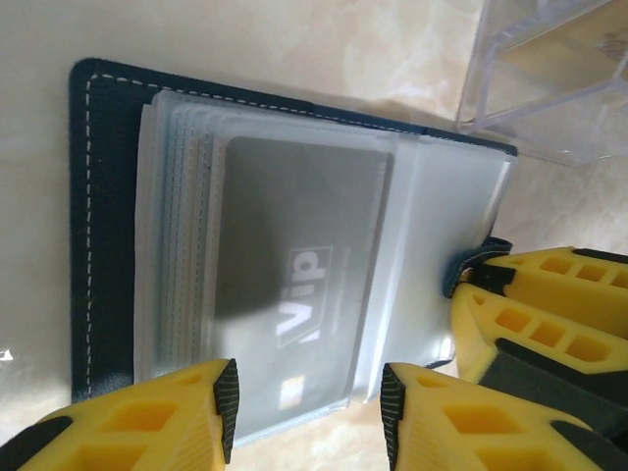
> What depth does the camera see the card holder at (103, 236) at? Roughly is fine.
The card holder at (103, 236) sits about 9 centimetres away.
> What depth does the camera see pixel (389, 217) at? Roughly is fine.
Pixel (389, 217) sits about 13 centimetres away.
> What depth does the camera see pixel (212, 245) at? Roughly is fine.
Pixel (212, 245) sits about 10 centimetres away.
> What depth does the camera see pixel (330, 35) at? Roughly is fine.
Pixel (330, 35) sits about 11 centimetres away.
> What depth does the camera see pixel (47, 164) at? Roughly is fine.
Pixel (47, 164) sits about 8 centimetres away.
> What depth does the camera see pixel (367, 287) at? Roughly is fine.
Pixel (367, 287) sits about 13 centimetres away.
